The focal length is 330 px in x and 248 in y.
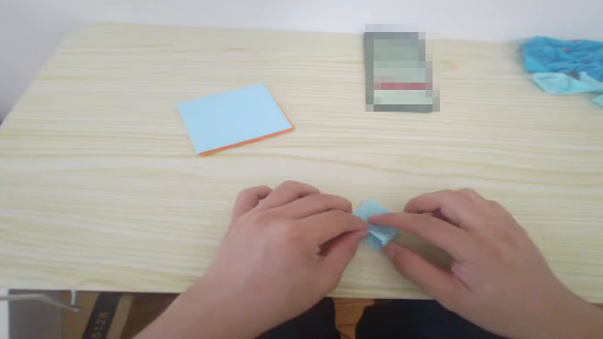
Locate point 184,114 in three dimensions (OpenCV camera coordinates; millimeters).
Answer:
(-124, -79, 340)

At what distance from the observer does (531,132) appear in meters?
0.358

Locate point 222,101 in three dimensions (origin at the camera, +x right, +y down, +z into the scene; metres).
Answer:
(-0.087, -0.099, 0.348)

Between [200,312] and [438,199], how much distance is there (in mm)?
197

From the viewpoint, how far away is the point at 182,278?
0.277 metres

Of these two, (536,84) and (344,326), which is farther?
(344,326)

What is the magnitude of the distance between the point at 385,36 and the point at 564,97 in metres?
0.241

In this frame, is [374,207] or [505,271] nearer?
[505,271]

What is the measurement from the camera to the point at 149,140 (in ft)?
1.081

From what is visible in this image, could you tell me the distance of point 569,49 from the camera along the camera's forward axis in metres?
0.393

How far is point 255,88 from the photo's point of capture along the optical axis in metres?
0.358

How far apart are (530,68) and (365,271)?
1.243 feet

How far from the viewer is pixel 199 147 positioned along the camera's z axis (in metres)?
0.324

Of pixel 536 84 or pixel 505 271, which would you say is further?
pixel 536 84

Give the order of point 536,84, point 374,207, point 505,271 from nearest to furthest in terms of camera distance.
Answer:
point 505,271 < point 374,207 < point 536,84

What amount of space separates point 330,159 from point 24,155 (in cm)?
29.5

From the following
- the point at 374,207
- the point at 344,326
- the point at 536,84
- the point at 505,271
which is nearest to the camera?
the point at 505,271

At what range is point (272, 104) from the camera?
0.350 meters

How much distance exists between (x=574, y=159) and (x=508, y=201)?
11.7cm

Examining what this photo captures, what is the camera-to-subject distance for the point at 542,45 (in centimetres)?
39.5

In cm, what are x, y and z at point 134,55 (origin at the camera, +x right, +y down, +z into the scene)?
(-20.4, -18.5, 38.1)

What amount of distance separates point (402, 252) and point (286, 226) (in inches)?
4.15

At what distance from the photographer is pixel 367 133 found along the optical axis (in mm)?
339
